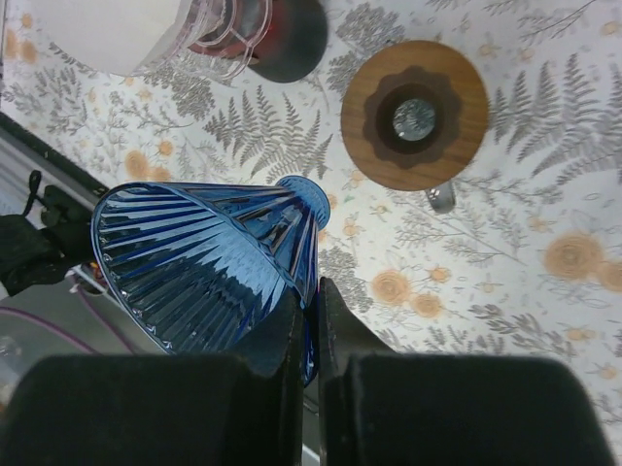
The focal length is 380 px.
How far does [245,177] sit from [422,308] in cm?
24.7

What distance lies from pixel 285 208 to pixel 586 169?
30.2cm

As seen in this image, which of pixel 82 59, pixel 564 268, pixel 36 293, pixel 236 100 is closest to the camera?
pixel 82 59

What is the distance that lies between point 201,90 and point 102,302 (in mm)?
378

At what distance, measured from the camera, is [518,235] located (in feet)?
1.165

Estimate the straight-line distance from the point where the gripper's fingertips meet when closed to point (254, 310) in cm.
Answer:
3.9

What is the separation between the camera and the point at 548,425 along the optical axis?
0.029 metres

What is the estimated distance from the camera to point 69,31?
0.197m

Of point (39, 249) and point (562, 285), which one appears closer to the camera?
point (562, 285)

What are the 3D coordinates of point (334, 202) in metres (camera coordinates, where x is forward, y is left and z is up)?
(0.411, -0.021, 0.037)

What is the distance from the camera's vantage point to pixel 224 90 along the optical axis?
1.383 feet

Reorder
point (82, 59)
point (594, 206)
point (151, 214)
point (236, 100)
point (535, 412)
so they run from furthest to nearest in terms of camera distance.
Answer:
1. point (236, 100)
2. point (594, 206)
3. point (82, 59)
4. point (151, 214)
5. point (535, 412)

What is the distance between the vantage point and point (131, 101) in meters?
0.471

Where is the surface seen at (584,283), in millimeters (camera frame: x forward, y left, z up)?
(347, -248, -43)

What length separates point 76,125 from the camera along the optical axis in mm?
516

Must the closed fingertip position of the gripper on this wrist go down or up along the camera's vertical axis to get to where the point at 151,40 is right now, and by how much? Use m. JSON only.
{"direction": "up", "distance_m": 0.113}

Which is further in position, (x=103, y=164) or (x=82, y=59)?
(x=103, y=164)

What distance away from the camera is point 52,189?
55.8cm

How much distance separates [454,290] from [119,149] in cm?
45.1

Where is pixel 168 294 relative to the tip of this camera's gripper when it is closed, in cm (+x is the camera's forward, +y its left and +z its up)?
(1.4, 6.1, -0.5)

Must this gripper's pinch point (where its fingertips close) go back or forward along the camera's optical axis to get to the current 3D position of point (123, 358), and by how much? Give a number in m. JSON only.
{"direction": "back", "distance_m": 0.116}

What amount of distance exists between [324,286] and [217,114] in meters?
0.362

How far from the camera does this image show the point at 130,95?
46.9 cm

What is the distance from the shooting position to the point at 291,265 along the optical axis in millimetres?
124

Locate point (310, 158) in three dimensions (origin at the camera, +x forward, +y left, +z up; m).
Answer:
(0.408, 0.005, 0.084)

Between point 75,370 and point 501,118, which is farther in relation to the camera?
point 501,118

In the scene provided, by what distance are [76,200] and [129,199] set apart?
49.6cm
